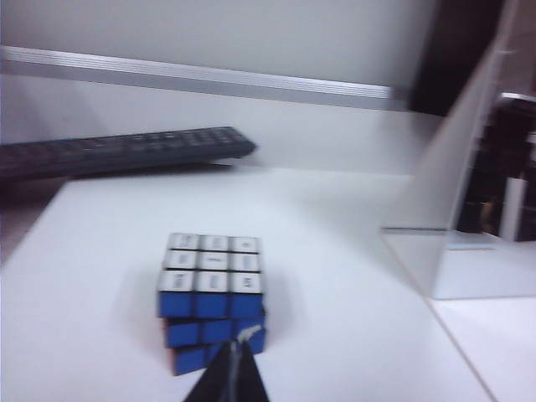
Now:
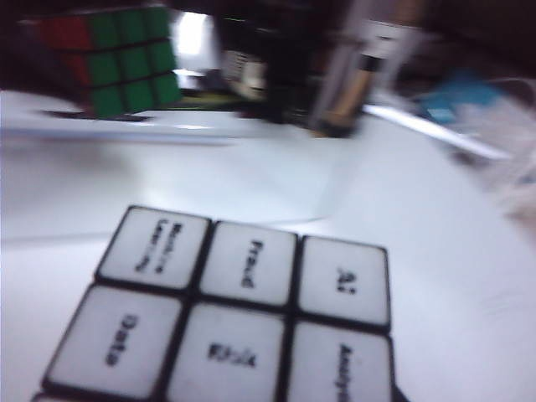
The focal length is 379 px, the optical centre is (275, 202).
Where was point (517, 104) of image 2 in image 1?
out of view
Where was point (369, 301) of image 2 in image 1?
moved
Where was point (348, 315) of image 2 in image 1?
moved
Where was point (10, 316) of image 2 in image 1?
[499, 330]
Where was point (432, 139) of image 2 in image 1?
out of view
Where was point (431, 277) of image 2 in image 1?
out of view
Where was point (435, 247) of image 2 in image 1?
out of view
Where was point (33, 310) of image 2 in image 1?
[507, 328]
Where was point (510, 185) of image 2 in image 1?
out of view
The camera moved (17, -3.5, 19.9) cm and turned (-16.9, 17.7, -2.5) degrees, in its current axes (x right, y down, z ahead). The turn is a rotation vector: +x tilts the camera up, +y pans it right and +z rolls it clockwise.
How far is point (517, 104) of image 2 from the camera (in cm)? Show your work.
Match in image 1: out of view, so can't triangulate
Depth by eye ≈ 43.3 cm
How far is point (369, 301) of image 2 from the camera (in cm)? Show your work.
Match in image 1: it moved, so can't triangulate
Depth by eye ≈ 7.9 cm
